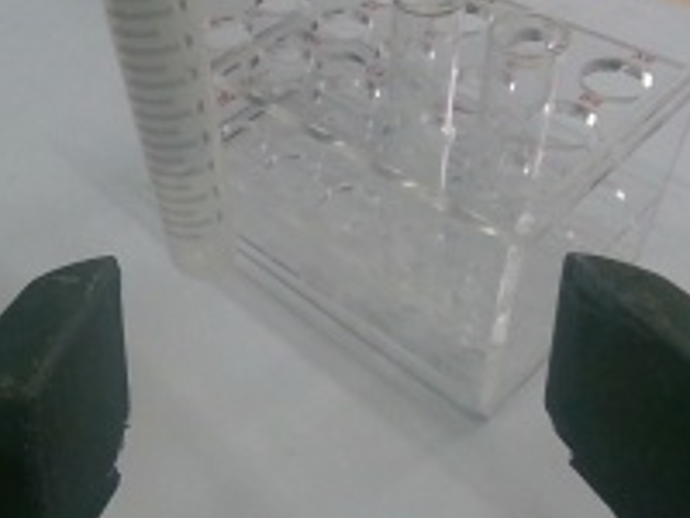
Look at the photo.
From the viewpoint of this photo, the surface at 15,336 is 3.0 inches away.
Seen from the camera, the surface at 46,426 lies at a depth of 2.7 inches.
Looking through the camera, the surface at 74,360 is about 3.1 inches away.
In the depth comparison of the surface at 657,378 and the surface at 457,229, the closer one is the surface at 657,378.
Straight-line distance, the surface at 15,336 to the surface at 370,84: 5.6 inches.
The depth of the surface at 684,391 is 3.1 inches.
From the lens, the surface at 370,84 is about 8.0 inches away.
